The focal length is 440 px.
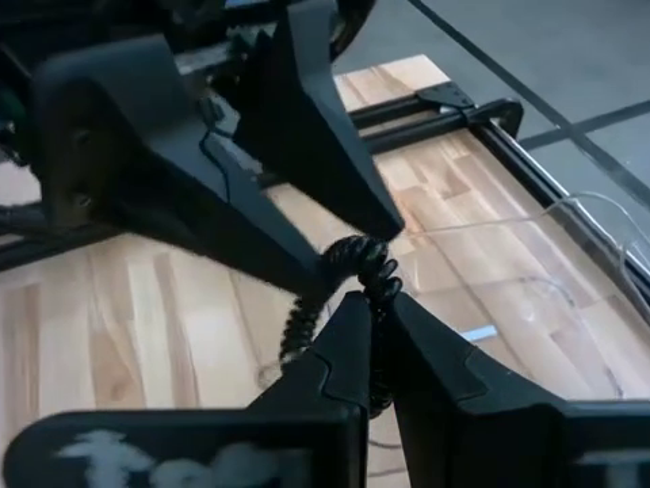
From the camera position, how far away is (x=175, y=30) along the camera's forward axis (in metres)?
0.127

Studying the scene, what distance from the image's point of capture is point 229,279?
1.490ft

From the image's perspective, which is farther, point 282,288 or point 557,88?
point 557,88

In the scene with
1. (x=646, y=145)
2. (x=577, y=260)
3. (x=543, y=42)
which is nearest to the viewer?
(x=577, y=260)

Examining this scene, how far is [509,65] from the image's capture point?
220.9 cm

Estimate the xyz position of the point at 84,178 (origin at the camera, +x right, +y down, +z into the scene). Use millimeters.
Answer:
(-60, -16, 111)

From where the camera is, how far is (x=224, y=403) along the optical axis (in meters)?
0.377

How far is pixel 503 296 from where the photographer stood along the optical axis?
0.423 m

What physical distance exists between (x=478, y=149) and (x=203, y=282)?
37.0 centimetres

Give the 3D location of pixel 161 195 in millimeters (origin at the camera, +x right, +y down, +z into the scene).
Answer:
(-44, -13, 122)

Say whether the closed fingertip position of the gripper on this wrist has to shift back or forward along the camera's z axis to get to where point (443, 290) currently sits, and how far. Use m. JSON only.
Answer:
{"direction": "forward", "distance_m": 0.322}

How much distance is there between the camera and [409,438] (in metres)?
0.083

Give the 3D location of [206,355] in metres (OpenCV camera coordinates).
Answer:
(-0.107, 0.101, 0.404)

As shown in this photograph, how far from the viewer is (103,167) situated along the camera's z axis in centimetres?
11.3

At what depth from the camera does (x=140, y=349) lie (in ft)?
1.355

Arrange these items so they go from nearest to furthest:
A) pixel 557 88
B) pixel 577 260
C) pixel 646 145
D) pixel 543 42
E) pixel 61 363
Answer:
pixel 61 363 → pixel 577 260 → pixel 646 145 → pixel 557 88 → pixel 543 42

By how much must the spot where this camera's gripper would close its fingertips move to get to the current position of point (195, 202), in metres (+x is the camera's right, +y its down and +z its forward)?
(-0.048, -0.028, 0.005)

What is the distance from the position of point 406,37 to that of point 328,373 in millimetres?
2677

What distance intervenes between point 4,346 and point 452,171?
0.505m

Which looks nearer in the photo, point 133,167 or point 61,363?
point 133,167

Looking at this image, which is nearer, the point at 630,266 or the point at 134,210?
the point at 134,210

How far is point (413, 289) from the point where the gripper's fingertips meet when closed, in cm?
33.5

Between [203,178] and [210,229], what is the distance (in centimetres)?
1.6

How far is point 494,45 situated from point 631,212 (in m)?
1.245

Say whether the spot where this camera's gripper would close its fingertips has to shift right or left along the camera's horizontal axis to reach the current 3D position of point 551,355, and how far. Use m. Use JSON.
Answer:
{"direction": "right", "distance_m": 0.187}

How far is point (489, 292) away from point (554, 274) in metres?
0.072

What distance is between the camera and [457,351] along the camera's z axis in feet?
0.238
